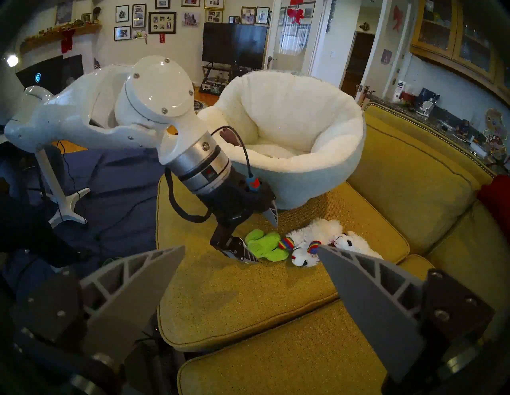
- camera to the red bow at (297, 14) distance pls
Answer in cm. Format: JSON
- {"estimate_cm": 264.1}
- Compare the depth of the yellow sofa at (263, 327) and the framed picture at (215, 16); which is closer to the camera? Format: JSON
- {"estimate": "yellow sofa"}
